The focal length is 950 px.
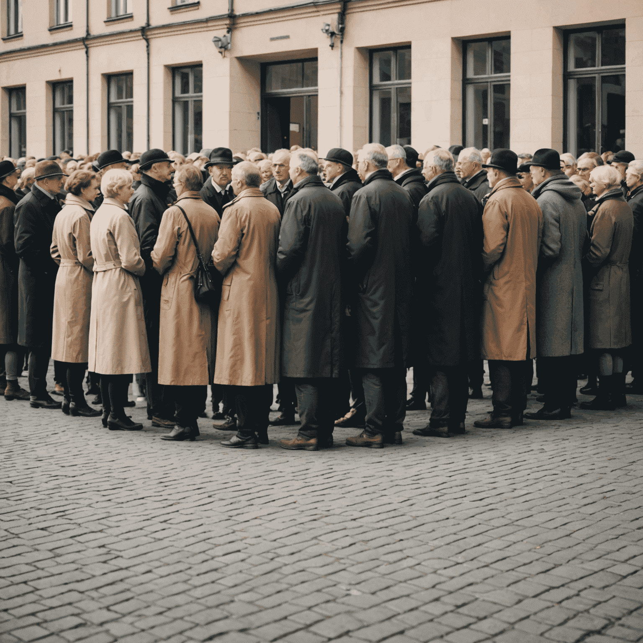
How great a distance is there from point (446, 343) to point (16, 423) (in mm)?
3882

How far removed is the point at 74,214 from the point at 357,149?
1331 centimetres

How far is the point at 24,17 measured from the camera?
29234 mm

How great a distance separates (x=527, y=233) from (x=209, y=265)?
272cm

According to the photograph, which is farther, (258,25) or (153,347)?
(258,25)

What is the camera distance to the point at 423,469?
6715 millimetres

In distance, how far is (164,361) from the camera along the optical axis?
25.1 feet

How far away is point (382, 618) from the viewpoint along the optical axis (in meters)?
4.09

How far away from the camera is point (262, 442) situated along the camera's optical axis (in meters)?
7.66

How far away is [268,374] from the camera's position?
7441 millimetres

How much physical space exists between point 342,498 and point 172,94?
2109 cm

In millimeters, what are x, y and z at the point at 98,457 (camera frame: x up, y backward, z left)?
(-1019, -7129, 1667)

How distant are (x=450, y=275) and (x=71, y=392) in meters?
3.74

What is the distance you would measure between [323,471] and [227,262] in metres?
1.82

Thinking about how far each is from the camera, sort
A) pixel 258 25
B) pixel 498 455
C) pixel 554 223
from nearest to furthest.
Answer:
pixel 498 455, pixel 554 223, pixel 258 25

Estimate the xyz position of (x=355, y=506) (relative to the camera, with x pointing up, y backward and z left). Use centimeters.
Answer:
(-112, -574, -21)

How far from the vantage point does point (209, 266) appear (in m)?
7.54

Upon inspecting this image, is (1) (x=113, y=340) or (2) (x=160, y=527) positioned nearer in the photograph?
(2) (x=160, y=527)

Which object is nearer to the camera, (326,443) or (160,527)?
(160,527)

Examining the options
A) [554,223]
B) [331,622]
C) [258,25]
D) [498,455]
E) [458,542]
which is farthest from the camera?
[258,25]

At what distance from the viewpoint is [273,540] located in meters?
5.09

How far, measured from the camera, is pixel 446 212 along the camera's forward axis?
7.72 metres

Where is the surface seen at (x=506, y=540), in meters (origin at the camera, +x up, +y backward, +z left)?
(-1.18, -5.13, -1.00)
